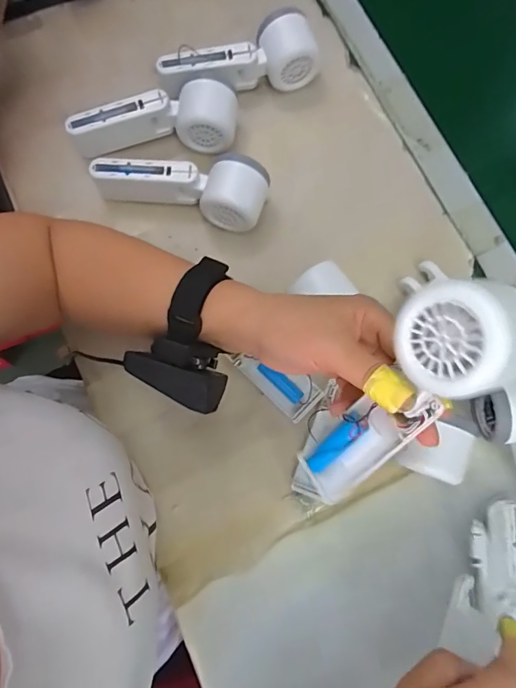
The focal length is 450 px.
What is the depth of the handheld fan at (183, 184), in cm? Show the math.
Opposite edges: (90, 162), (264, 206)
Physical size: about 18.0 cm
Size in the image = sqrt((264 - 90)^2 + (206 - 162)^2) = 179 px
Distance = focal length * physical size / size in the image = 450 * 18.0 / 179 = 45.3 cm
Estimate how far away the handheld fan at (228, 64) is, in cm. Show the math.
Opposite edges: (170, 95), (315, 37)
Physical size: about 16.7 cm
Size in the image = sqrt((315 - 170)^2 + (95 - 37)^2) = 156 px
Distance = focal length * physical size / size in the image = 450 * 16.7 / 156 = 48.2 cm
